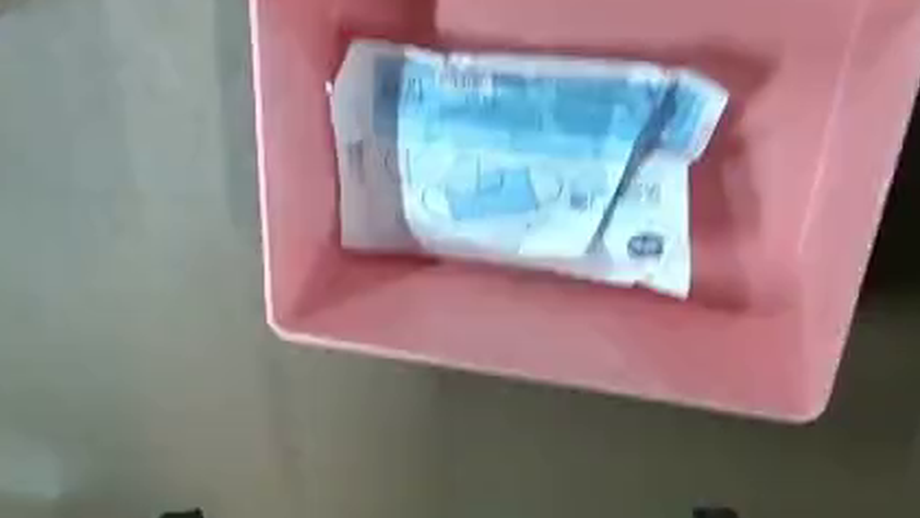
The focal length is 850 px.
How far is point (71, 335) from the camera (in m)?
0.671
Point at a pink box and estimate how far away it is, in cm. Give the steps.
Location: (818, 44)
Edges: (258, 121), (884, 200)
Apparent size = sqrt((884 - 258)^2 + (200 - 121)^2) = 631 px
Real size: about 32.1 cm
Depth = focal length * real size / apparent size = 850 * 32.1 / 631 = 43.2 cm
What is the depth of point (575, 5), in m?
0.494
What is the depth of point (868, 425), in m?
0.573
